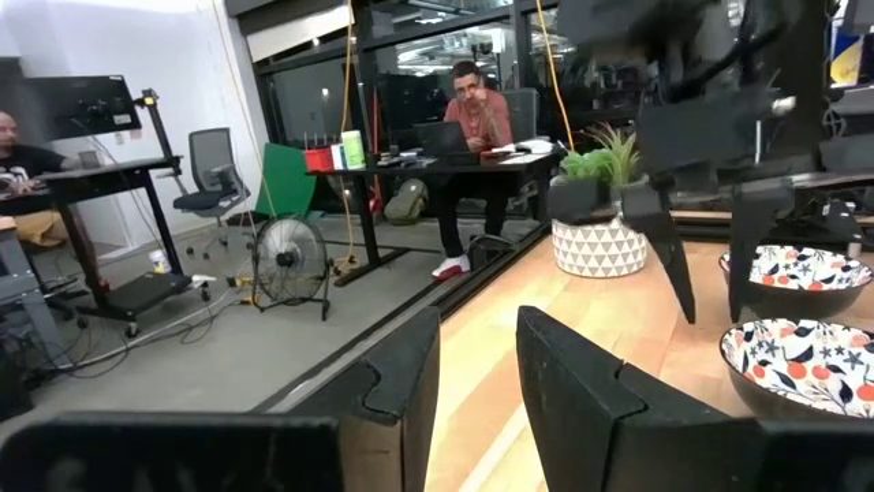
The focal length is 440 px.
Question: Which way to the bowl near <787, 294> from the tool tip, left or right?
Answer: right

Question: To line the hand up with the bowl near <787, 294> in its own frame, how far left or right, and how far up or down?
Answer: 0.305 metres to the right, 0.118 metres down

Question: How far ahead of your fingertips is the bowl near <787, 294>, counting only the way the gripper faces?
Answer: approximately 0.266 metres

